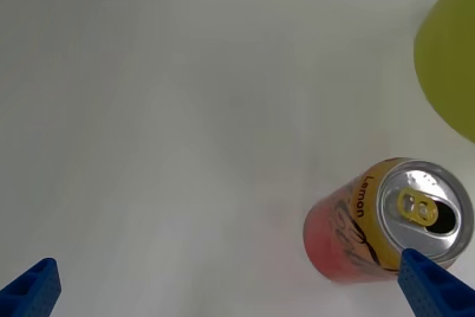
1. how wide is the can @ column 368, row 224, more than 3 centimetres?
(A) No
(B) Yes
(B)
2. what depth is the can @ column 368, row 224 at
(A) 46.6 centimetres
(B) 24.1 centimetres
(B)
